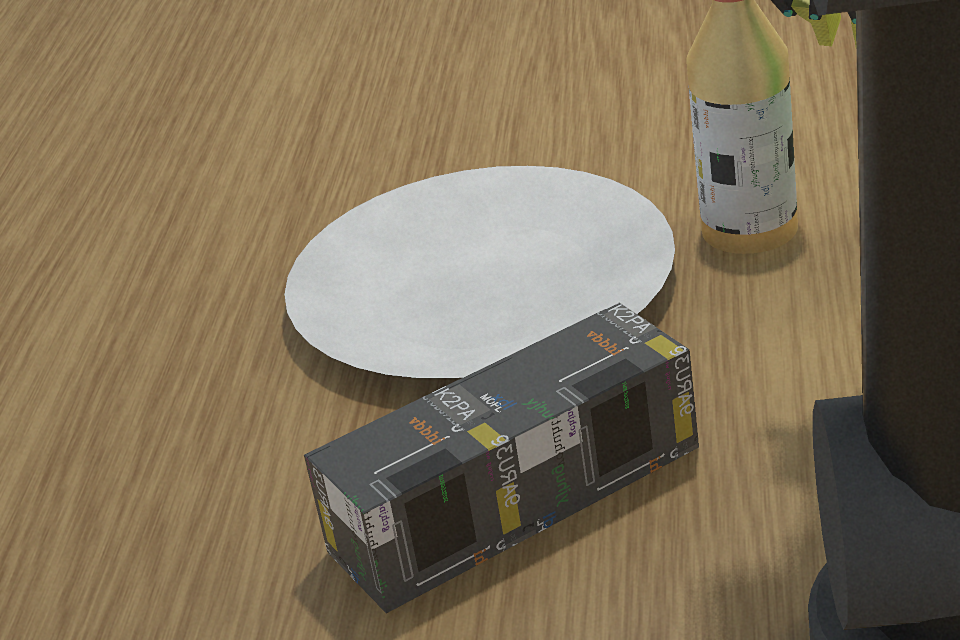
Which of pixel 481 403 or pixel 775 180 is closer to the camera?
pixel 481 403

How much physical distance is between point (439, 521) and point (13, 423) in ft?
1.146

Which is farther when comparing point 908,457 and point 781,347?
point 781,347

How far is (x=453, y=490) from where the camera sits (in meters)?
1.000

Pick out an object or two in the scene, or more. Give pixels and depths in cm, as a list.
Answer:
- box [503,454]: 100.9 cm

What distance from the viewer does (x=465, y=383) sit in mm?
1055

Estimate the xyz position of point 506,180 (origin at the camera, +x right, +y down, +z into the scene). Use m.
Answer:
(0.019, -0.099, 1.351)

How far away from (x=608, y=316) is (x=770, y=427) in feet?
0.375

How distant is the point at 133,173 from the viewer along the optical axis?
1480mm

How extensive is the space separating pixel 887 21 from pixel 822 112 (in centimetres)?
72.9

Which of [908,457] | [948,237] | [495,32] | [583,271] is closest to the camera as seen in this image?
[948,237]

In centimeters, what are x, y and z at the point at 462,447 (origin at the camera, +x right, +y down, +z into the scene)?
(-0.9, 6.8, 100.7)

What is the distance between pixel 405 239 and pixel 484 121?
18.5 centimetres

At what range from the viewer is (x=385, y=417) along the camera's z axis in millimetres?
1039

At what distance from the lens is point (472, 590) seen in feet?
3.337

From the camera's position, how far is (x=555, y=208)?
1.323m

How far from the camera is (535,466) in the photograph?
102.6 centimetres

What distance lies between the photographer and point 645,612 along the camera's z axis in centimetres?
98.4
